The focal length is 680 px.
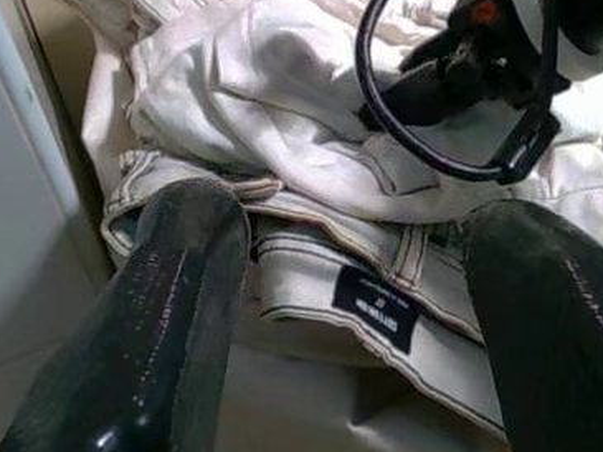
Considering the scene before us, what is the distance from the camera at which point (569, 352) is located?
2.78 inches

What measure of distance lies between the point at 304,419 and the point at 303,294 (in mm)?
90

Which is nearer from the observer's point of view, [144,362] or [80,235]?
[144,362]

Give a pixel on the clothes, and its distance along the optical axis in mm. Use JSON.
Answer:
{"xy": [260, 80], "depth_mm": 312}

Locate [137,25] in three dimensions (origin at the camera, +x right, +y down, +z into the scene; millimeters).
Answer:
(-103, -126, 414)

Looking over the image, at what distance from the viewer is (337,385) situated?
316 millimetres

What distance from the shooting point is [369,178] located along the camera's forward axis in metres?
0.298

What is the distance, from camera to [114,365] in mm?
62

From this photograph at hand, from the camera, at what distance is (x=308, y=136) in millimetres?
301

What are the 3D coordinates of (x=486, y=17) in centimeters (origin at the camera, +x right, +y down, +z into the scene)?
(7.6, -8.6, 27.1)

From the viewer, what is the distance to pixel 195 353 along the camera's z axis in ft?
0.227

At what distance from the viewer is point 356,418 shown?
0.328m

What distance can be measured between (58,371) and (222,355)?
2.4 centimetres

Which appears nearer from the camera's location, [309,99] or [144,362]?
[144,362]

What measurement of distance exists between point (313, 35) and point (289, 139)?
0.065 metres

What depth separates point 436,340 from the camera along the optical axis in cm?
28.5

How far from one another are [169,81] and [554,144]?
0.183 metres

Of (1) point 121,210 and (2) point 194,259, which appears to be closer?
(2) point 194,259
